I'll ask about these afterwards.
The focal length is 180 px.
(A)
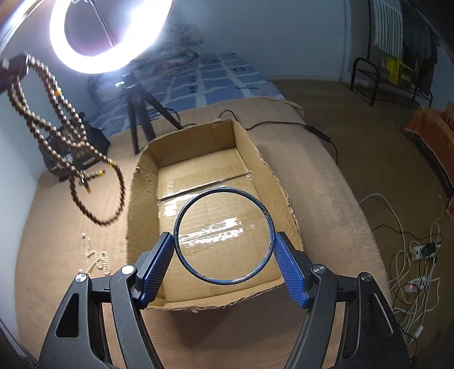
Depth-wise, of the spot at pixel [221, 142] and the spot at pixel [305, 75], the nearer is the spot at pixel [221, 142].
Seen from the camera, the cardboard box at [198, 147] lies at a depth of 31.2 cm.
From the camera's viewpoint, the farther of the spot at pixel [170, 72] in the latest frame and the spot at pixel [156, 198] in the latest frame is the spot at pixel [170, 72] in the latest frame.
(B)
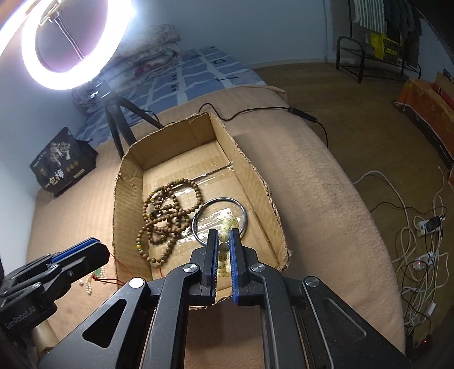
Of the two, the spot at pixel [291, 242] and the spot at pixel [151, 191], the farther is the spot at pixel [151, 191].
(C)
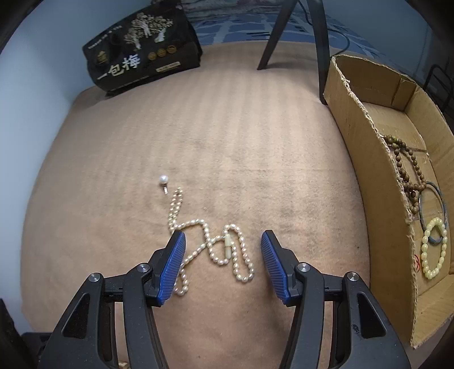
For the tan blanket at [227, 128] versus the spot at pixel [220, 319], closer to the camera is the spot at pixel [220, 319].
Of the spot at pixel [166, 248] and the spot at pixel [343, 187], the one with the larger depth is the spot at pixel [343, 187].
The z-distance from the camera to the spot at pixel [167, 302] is 11.6 cm.
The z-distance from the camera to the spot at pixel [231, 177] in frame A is 27.6 cm.
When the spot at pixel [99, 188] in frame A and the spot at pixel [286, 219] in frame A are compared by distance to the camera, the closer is the spot at pixel [286, 219] in frame A.
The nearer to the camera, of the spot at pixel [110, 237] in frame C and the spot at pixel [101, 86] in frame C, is the spot at pixel [110, 237] in frame C.
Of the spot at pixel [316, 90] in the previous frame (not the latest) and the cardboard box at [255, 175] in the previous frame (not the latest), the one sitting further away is the spot at pixel [316, 90] in the previous frame (not the latest).
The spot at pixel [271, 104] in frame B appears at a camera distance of 35.5 cm.
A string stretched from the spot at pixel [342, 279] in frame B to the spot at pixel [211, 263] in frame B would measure 17.1 cm.
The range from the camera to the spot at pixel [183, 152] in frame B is 31.2 cm.
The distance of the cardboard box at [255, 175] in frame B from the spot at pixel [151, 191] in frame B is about 18.1 cm.
